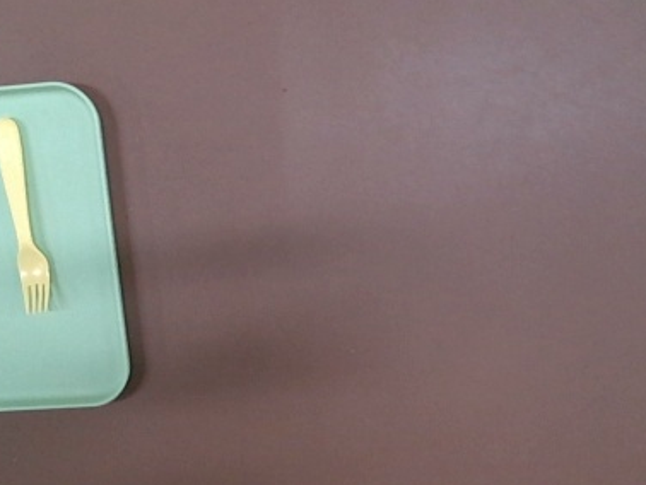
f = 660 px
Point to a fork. x=23, y=212
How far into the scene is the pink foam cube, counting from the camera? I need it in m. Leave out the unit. Not visible
